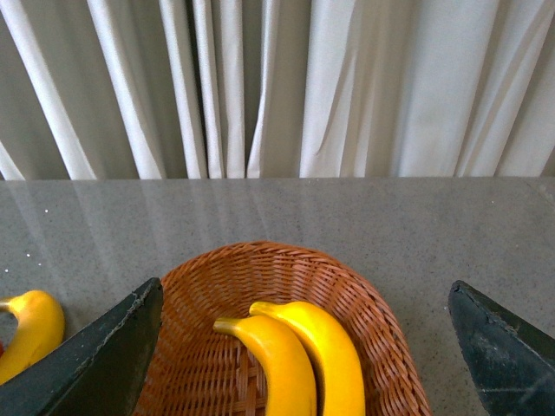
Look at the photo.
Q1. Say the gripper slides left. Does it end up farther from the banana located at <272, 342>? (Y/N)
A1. N

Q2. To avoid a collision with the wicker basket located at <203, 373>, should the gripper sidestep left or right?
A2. right

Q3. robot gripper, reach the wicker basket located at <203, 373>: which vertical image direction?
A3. down

